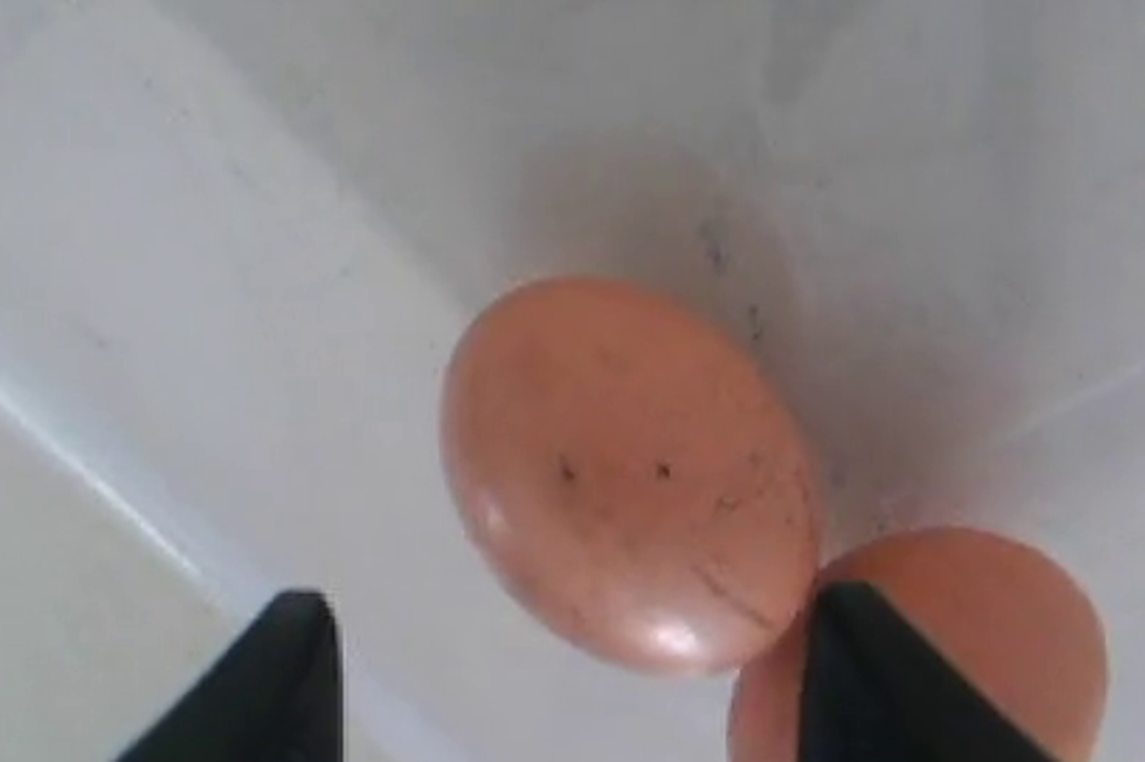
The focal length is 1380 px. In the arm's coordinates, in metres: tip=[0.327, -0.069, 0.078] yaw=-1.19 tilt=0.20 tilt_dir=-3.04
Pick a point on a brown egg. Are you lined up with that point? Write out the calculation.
Brown egg: pixel (628, 468)
Going straight down, the gripper lands at: (596, 410)
Gap right in the picture ≈ 0.004 m
Gap up in the picture ≈ -0.005 m
Picture right, in the arm's axes = (cos(yaw), sin(yaw)) = (cos(-1.19), sin(-1.19)) = (0.372, -0.928)
Picture up, in the arm's axes = (-sin(yaw), cos(yaw)) = (0.928, 0.372)
Move = gap right × picture right + gap up × picture up = 0.004 × (0.372, -0.928) + (-0.005) × (0.928, 0.372) = (-0.003, -0.006) m
Target = tip + move = (0.327, -0.069) + (-0.003, -0.006) = (0.324, -0.075) m
Distance to move = √((-0.003)² + (-0.006)²) = 0.007 m
Lined up (within 0.02 m)? 0.007 < 0.02, so yes
